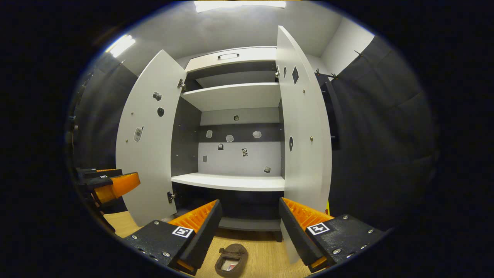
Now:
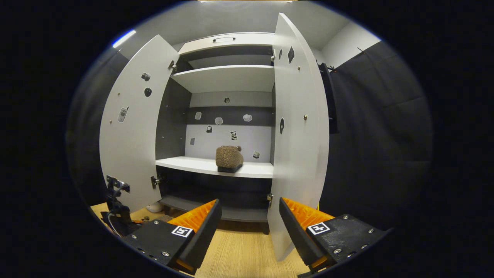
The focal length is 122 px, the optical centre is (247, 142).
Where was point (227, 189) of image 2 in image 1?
[240, 202]
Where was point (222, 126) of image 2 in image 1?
[233, 143]
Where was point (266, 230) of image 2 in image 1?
[280, 238]
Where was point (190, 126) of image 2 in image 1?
[202, 144]
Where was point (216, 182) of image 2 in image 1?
[229, 196]
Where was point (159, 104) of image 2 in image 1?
[172, 123]
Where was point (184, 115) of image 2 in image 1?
[195, 133]
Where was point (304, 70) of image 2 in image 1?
[308, 92]
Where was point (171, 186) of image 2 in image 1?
[186, 201]
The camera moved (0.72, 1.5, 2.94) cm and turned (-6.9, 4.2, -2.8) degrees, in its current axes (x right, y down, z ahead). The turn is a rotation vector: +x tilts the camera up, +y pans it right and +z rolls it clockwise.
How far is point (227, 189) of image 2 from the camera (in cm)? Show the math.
In image 1: (240, 202)
Lens distortion: too large to triangulate
Depth by eye ≈ 61.2 cm
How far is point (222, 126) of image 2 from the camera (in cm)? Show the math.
In image 1: (233, 143)
Lens distortion: small
Corrected for the turn = (233, 143) rotated by (6.9, -4.2, 2.8) degrees = (224, 127)
Disparity in x = 224 − 222 = 2 px, too small to triangulate
Depth by eye ≈ 67.6 cm
